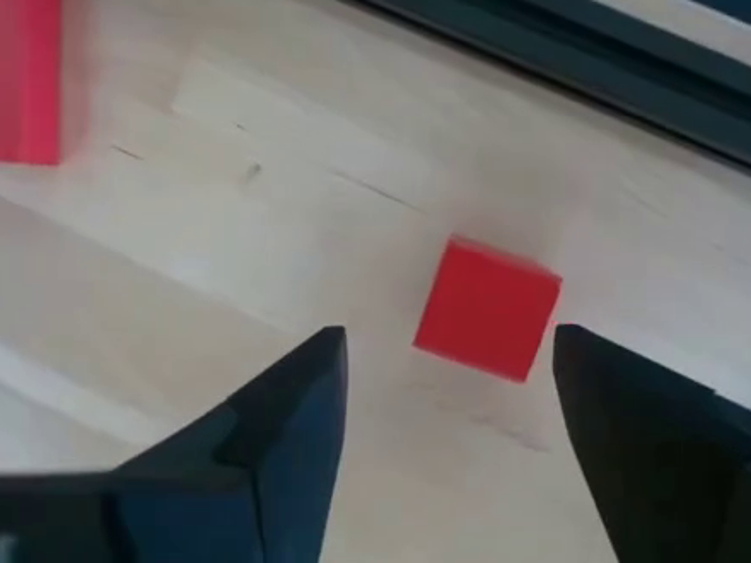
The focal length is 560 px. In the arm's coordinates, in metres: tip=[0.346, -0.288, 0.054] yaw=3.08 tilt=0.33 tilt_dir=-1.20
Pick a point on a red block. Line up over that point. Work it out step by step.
Red block: at (494, 290)
Going straight down, the gripper lands at: (459, 315)
Error right in the image ≈ 0.009 m
Error up in the image ≈ 0.007 m
Image right, in the arm's axes = (cos(yaw), sin(yaw)) = (cos(3.08), sin(3.08)) = (-0.998, 0.062)
Image up, in the arm's axes = (-sin(yaw), cos(yaw)) = (-0.062, -0.998)
Move = error right * image right + error up * image up = 0.009 * (-0.998, 0.062) + 0.007 * (-0.062, -0.998) = (-0.009, -0.006) m
New position = tip + move = (0.346, -0.288) + (-0.009, -0.006) = (0.337, -0.294) m
Distance to move = sqrt((-0.009)^2 + (-0.006)^2) = 0.011 m
Lined up before moving (within 0.02 m)? 0.011 < 0.02, so yes
